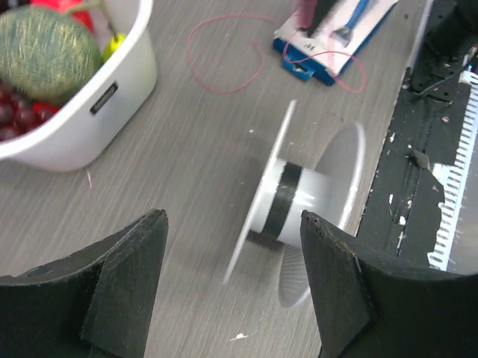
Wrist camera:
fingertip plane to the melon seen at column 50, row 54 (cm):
24
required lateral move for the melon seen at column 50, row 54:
left
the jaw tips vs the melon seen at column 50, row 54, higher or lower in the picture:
lower
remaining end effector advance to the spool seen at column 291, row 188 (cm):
9
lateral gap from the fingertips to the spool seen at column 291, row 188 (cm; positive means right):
+5
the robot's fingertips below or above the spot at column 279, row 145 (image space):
below
